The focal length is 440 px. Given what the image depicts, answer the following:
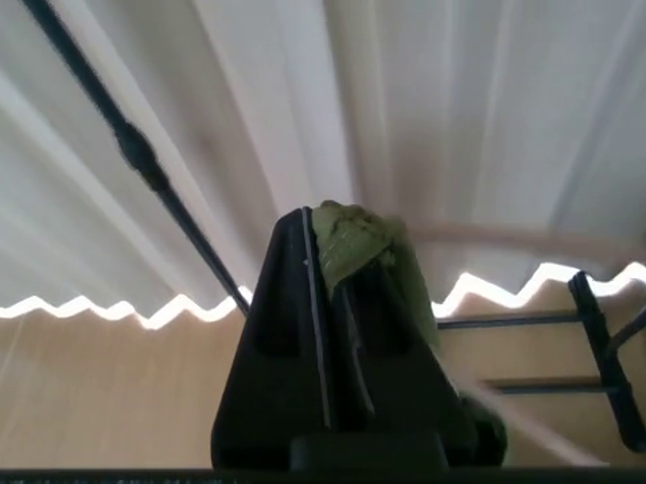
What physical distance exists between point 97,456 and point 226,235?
74.9cm

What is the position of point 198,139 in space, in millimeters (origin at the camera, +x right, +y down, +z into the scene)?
(-201, -166, 690)

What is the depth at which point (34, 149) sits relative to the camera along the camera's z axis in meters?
0.743

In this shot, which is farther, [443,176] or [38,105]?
[443,176]

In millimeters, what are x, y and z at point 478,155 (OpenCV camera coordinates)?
(254, -145, 756)

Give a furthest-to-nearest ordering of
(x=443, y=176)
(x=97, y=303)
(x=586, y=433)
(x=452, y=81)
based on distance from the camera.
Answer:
(x=97, y=303) > (x=586, y=433) > (x=443, y=176) > (x=452, y=81)

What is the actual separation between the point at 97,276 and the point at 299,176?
2.096 feet

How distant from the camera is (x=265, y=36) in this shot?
0.582 meters

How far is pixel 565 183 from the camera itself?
0.775 meters

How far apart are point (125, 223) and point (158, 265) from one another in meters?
0.233

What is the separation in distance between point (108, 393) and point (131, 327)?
201mm

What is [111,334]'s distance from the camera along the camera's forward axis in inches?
51.86

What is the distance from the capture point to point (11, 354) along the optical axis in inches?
52.75

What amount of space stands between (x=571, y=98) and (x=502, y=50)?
0.408ft

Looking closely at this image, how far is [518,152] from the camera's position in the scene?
29.14 inches

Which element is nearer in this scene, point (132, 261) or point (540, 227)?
point (540, 227)

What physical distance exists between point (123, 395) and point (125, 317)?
0.247 m

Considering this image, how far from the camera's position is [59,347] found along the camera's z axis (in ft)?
4.342

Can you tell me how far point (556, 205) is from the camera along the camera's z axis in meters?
0.827

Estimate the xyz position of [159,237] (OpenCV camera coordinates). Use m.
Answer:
(-0.351, -0.011, 0.911)

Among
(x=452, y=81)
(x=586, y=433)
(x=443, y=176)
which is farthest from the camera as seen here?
(x=586, y=433)

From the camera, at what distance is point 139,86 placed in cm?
56.4

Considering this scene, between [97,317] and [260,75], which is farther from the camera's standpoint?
[97,317]
